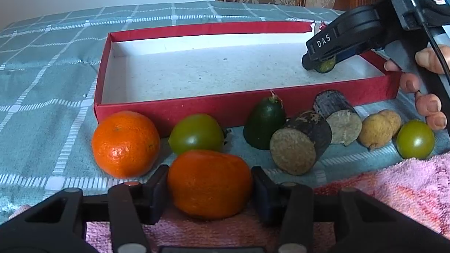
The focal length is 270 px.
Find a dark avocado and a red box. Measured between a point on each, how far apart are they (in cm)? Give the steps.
Dark avocado: at (264, 122), depth ≈ 18.8 cm
Red box: at (241, 102), depth ≈ 20.4 cm
Gap across the image ≈ 2.0 cm
Depth gap = 20.4 - 18.8 = 1.6 cm
Total distance = sqrt(gap across the image^2 + depth gap^2) = sqrt(2.0^2 + 1.6^2) = 2.6 cm
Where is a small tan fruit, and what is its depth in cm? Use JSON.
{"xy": [376, 130], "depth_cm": 18.6}
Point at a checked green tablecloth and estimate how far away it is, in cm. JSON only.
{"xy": [18, 78], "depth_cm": 29.1}
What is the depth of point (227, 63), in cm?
32.7
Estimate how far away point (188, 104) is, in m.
0.19
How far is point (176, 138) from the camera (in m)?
0.17
